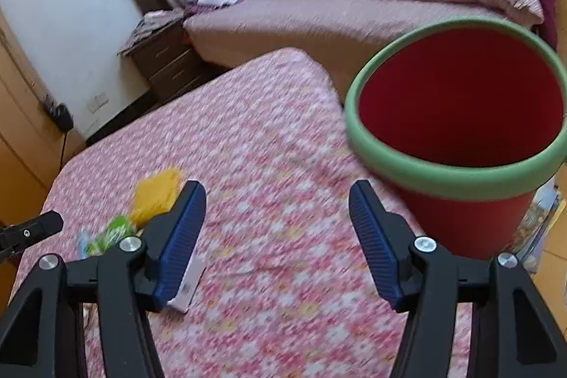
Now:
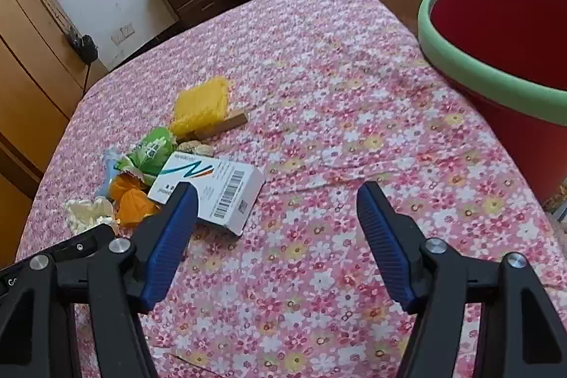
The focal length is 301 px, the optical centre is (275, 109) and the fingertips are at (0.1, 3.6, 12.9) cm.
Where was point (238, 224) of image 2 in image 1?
[184, 302]
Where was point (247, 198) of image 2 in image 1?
[191, 280]
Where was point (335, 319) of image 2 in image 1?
out of view
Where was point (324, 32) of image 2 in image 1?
[264, 121]
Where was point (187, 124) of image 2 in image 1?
[143, 215]
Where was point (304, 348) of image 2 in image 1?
out of view
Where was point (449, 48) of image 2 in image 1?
[368, 141]
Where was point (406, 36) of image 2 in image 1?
[335, 122]
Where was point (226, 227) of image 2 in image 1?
[175, 305]
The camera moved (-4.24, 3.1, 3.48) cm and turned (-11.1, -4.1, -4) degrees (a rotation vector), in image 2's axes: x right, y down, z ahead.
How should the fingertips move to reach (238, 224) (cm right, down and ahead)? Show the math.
In image 1: (184, 302)
Lens distortion: too large to triangulate
Depth ≈ 19.1 cm
Right of the camera ≈ -2.5 cm
Down from the camera ≈ 7.7 cm
From the fingertips = (right, down, depth) - fingertips = (-2.5, 7.7, 19.1) - (0.1, 3.6, 12.9) = (-2.6, 4.1, 6.2) cm
Between the fingers? no
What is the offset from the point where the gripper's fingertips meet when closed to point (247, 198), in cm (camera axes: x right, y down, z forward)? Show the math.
In image 1: (191, 280)
Lens distortion: too large to triangulate
Depth ≈ 20.0 cm
Right of the camera ≈ -2.0 cm
Down from the camera ≈ 6.1 cm
From the fingertips = (right, down, depth) - fingertips = (-2.0, 6.1, 20.0) - (0.1, 3.6, 12.9) = (-2.1, 2.5, 7.1) cm
Between the fingers? no
